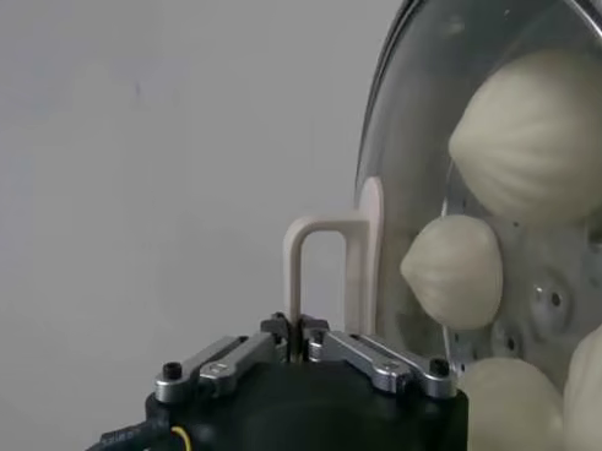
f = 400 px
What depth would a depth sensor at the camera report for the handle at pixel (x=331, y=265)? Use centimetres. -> 54.0cm
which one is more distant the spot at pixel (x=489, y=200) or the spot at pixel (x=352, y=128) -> The spot at pixel (x=352, y=128)
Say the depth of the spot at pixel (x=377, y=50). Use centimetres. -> 48.9cm
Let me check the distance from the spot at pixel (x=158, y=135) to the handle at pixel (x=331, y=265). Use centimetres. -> 27.9cm
